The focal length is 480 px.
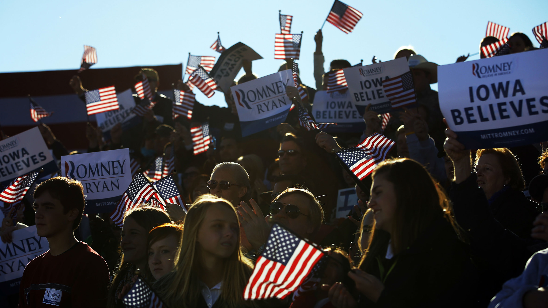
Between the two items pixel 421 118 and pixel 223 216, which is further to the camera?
pixel 421 118

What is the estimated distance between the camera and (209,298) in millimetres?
3166

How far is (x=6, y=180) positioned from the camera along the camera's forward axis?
7.91 m

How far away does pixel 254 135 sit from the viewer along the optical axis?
8.27 metres

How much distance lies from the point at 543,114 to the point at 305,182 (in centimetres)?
267

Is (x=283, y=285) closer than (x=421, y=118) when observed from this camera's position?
Yes

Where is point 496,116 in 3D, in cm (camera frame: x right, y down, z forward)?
(161, -27, 350)

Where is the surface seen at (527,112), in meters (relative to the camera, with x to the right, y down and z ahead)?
(1.79, -0.29, 3.43)

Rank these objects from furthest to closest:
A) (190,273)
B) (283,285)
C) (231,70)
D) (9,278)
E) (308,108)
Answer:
(231,70)
(308,108)
(9,278)
(190,273)
(283,285)

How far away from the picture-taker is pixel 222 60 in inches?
387

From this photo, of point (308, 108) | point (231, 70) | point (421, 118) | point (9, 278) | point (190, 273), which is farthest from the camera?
point (231, 70)

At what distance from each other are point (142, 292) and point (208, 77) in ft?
25.6

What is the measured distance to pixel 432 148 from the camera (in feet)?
17.7

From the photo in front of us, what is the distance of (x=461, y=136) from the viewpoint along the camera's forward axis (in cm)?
341

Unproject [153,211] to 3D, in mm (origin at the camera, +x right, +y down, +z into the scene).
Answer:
(-1126, 540, 4523)

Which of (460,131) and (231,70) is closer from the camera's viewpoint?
(460,131)

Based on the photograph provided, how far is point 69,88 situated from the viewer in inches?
698

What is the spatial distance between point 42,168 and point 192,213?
5.39m

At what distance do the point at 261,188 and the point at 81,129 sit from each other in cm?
1276

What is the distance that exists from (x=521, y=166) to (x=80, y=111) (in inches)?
619

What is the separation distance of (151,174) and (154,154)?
1431 mm

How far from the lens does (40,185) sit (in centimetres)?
467

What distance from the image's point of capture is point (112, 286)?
3.96 m
